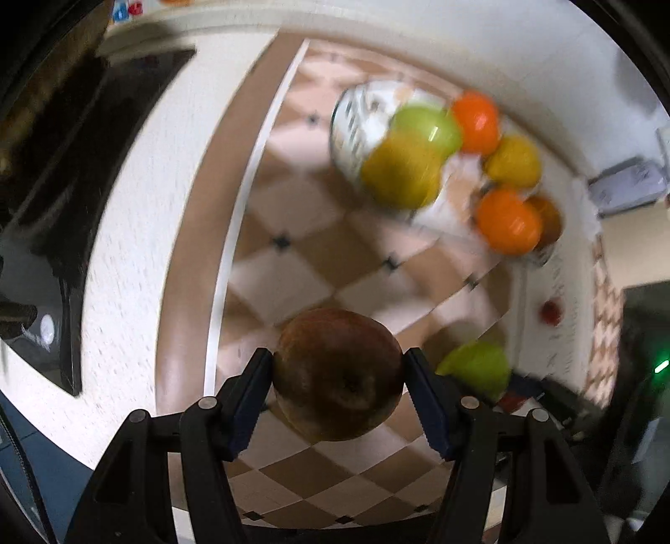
nearest to cam (the surface at (402, 375)|the surface at (285, 420)) ... the surface at (402, 375)
farther target (the surface at (195, 257), the surface at (453, 322)) ... the surface at (453, 322)
the surface at (303, 481) distance to camera ... 170 millimeters
the surface at (453, 322) ↔ the surface at (416, 193) distance ... 119 millimeters
the surface at (416, 193) distance to camera ... 161 millimeters
